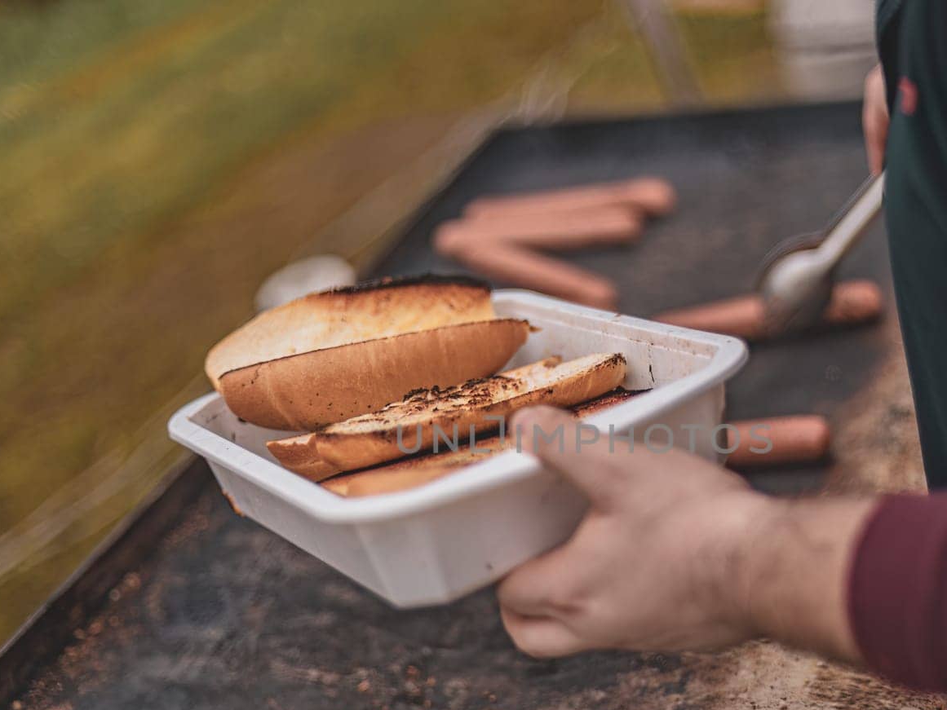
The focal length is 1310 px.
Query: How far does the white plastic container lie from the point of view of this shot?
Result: about 586 mm
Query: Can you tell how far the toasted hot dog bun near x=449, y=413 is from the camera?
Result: about 661 mm
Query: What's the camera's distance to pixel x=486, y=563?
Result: about 613 mm
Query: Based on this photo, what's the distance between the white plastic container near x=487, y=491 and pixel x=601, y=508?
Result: about 56 mm
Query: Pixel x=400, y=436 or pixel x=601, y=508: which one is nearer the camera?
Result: pixel x=601, y=508
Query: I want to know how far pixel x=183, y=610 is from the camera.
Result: about 977 mm
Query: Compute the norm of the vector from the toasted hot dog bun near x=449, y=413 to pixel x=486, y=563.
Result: about 88 mm
